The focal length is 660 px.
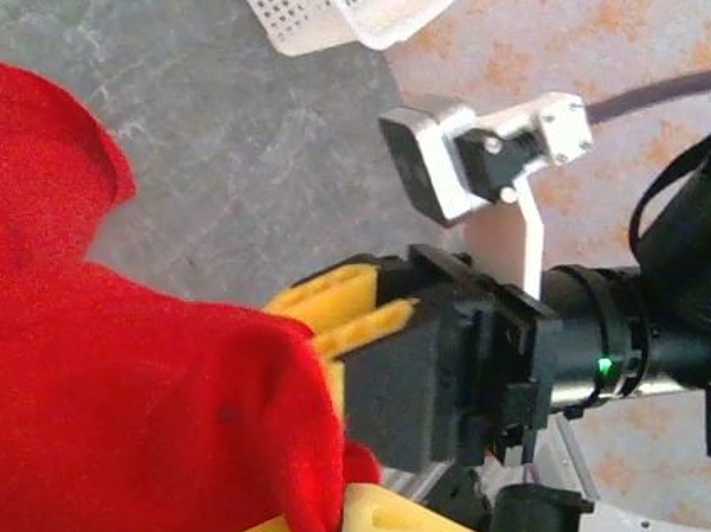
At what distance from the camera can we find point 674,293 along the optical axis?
245mm

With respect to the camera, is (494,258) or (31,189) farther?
(31,189)

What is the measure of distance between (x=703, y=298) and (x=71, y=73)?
39.5cm

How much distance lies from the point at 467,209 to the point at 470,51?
1.823 feet

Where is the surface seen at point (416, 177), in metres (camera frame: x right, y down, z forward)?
(0.021, -0.031, 0.234)

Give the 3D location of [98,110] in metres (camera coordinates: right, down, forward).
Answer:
(-0.175, -0.106, 0.443)

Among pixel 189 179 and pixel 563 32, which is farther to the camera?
pixel 563 32

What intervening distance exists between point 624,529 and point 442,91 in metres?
0.50

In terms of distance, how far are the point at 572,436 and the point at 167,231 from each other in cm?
57.2

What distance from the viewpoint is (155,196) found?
460mm

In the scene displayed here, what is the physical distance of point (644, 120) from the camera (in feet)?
2.19

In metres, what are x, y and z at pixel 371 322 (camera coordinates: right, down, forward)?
(0.005, 0.019, 0.228)

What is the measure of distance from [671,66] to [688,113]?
0.05m

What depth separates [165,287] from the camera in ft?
1.48

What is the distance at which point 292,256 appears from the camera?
547 millimetres

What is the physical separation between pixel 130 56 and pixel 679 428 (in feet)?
2.23

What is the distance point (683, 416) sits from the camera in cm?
74.1

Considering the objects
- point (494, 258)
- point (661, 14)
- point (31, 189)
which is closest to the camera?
point (494, 258)

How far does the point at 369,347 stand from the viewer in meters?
0.21

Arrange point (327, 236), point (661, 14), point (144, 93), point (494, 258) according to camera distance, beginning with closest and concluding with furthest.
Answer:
1. point (494, 258)
2. point (144, 93)
3. point (327, 236)
4. point (661, 14)

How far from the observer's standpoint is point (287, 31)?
0.56 metres

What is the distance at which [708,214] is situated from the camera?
22.7cm

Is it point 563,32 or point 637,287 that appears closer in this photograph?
point 637,287
